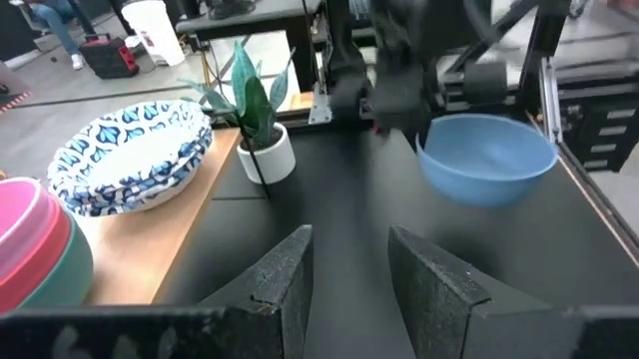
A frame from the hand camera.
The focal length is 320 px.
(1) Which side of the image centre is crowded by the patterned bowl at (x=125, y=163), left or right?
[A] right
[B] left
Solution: [B] left
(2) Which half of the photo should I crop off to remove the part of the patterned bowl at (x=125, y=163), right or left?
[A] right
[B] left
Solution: [B] left
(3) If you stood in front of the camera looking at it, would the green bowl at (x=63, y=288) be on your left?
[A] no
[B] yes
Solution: [A] no
